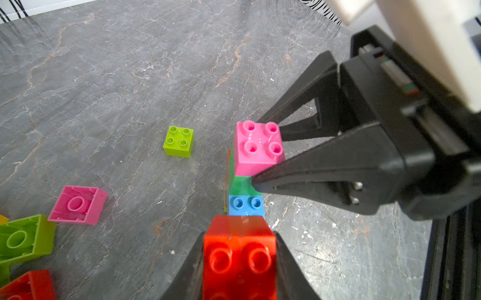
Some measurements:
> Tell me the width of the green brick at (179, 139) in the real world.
3.4 cm
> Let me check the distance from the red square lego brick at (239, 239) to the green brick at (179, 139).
17.0 cm
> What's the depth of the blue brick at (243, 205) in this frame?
13.2 cm
